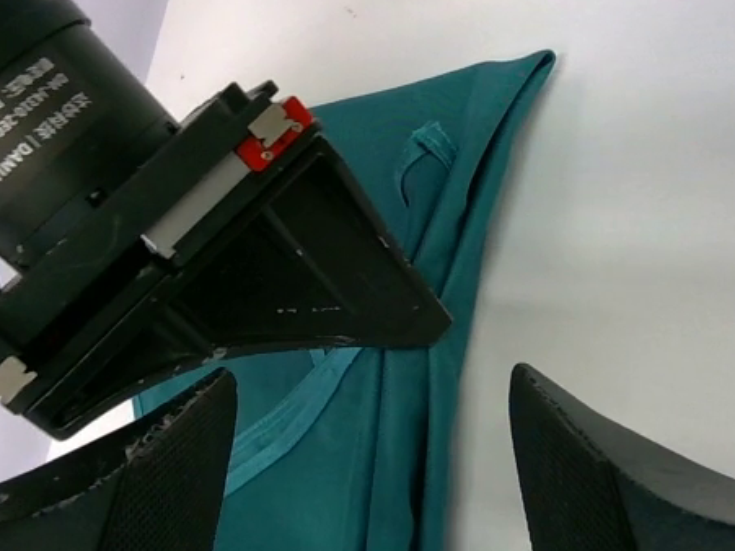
> Could you estimate how far the surface at (422,150) is from the camera, in inches? Roughly is fine.
10
> What distance is the surface at (403,315) from the camera at, in inches? Roughly is fine.
8
> Is the gap between the camera and the surface at (427,514) smaller than 4.7in?
no
> Next: the surface at (264,250) or the surface at (571,220), which is closer to the camera?
surface at (264,250)
> Could you estimate how far the surface at (396,401) is from the camera, in inches? Roughly is fine.
9
> how far away is the surface at (264,250) from the surface at (589,295)
I need it in inches. Roughly is fine.
4
